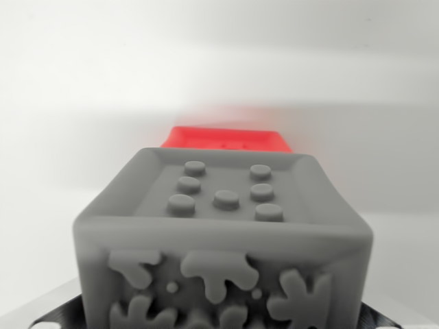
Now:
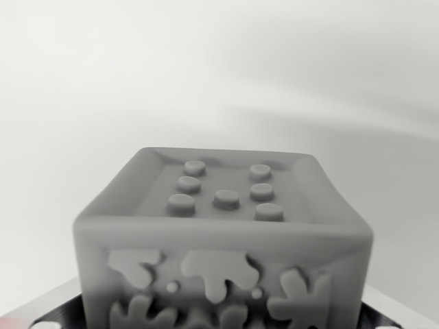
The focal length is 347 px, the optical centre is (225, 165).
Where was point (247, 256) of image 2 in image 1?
moved
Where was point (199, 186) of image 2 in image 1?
moved
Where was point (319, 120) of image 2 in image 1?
out of view
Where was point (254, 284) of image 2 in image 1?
moved
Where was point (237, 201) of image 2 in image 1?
moved
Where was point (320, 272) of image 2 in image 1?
moved
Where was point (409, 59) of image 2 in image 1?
out of view
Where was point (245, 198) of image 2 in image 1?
moved
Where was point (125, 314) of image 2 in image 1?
on the gripper
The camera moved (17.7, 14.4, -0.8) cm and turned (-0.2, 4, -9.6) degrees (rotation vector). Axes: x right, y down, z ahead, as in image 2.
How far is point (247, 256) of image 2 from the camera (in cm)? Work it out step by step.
In image 1: it moved, so can't triangulate
Depth ≈ 7.1 cm
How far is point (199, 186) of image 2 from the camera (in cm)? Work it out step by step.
In image 1: it moved, so can't triangulate
Depth ≈ 8.7 cm
